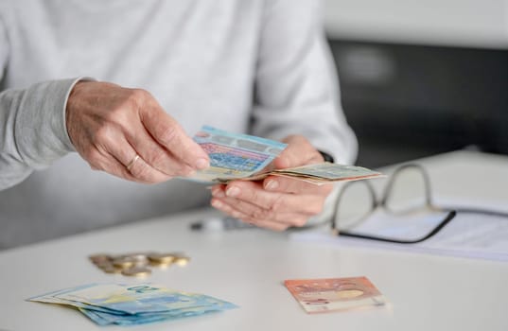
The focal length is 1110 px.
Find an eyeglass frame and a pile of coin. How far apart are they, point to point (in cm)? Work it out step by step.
Eyeglass frame: at (385, 205), depth ~ 114.8 cm
Pile of coin: at (137, 262), depth ~ 96.1 cm
Gap in the image plane ~ 24.1 cm
Depth gap = 114.8 - 96.1 = 18.7 cm
Straight-line distance = sqrt(gap in the image plane**2 + depth gap**2) = sqrt(24.1**2 + 18.7**2) = 30.5 cm
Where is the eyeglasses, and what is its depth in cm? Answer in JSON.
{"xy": [394, 209], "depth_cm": 116.3}
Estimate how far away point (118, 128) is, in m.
0.874
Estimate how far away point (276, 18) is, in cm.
125.0
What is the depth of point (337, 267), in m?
0.958
